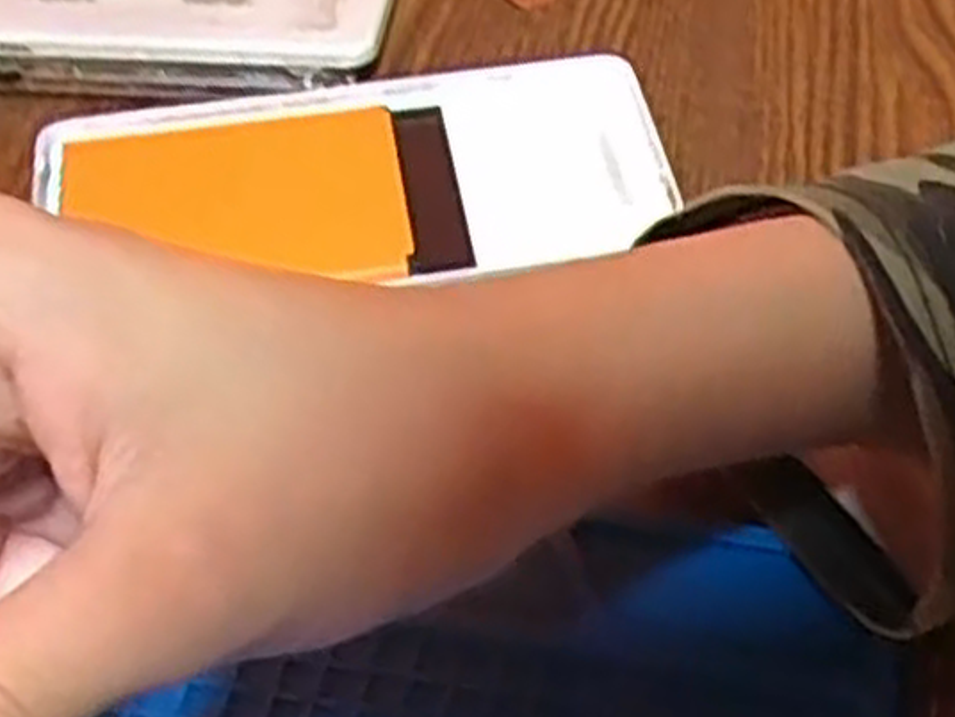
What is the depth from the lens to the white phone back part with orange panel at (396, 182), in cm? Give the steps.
Opposite edges: (47, 210), (660, 137)
Real size across the line of sight ≈ 15.5 cm
Size in pixels = √((660 − 47)² + (210 − 137)²) = 617 px
Focal length ≈ 1340 px
Distance from the camera = focal length × real size / size in pixels = 1340 × 15.5 / 617 = 33.7 cm
